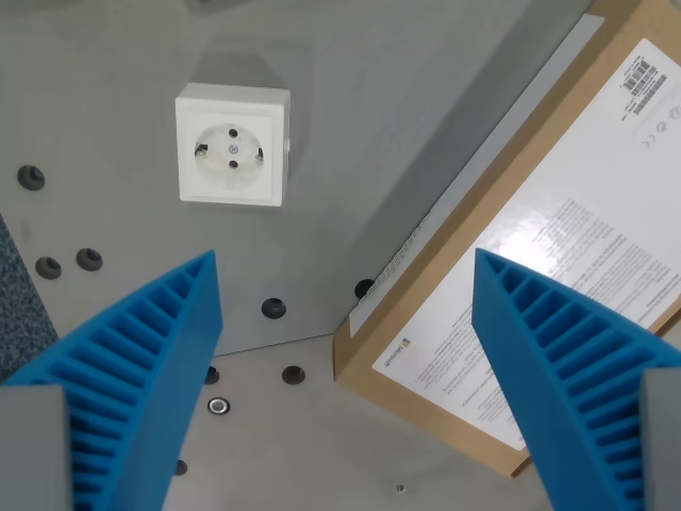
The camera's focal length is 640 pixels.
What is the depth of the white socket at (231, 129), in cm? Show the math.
Real size ~ 7.1 cm
Endpoints: (227, 203), (234, 86)
Size in the image = sqrt((234 - 227)**2 + (203 - 86)**2) = 117 px
Depth = focal length * real size / size in the image = 640 * 7.1 / 117 = 38.8 cm
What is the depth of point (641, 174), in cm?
36.9
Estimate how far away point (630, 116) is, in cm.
35.6
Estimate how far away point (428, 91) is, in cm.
40.9
